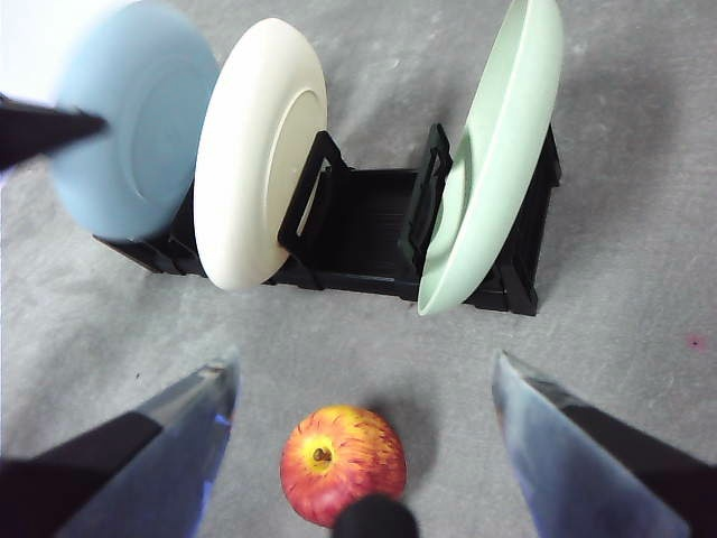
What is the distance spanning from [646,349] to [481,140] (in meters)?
0.18

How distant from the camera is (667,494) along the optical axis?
0.07m

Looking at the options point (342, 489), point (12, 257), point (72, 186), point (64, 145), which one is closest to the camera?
point (342, 489)

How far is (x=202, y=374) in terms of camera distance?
11.1 cm

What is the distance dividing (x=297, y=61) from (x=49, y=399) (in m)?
0.43

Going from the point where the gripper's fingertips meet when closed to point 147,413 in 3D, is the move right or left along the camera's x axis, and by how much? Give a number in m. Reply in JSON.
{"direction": "left", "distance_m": 0.040}

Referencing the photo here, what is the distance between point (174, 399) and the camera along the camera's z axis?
100mm

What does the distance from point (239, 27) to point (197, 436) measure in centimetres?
72.0

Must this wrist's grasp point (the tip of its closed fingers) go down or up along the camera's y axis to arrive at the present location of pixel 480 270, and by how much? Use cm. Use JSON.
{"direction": "up", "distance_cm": 2.4}

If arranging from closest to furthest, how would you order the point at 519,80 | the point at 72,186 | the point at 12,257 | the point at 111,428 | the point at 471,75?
the point at 111,428 → the point at 519,80 → the point at 72,186 → the point at 471,75 → the point at 12,257

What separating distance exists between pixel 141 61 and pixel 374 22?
31.0 centimetres

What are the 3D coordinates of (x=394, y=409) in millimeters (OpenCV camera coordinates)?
(19, 101, 357)

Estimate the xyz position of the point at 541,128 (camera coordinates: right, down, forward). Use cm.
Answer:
(7.8, -6.2, 22.6)

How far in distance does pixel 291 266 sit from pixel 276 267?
0.02m

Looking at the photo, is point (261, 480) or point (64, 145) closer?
point (64, 145)

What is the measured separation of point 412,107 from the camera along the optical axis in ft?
1.60

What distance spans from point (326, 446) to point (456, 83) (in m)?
0.35

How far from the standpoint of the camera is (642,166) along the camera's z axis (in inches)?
14.16

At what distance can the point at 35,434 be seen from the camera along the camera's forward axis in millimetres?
500

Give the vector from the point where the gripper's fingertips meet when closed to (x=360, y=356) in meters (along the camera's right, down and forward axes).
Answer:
(-0.005, 0.043, 0.254)

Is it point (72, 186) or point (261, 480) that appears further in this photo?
point (261, 480)

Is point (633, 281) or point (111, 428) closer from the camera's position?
point (111, 428)

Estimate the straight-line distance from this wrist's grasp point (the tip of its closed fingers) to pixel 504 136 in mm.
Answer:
129

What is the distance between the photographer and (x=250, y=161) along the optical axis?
0.30m

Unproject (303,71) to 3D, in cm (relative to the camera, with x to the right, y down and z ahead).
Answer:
(-4.3, -13.3, 34.2)

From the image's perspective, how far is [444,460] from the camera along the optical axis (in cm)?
32.7

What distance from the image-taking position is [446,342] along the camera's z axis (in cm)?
36.3
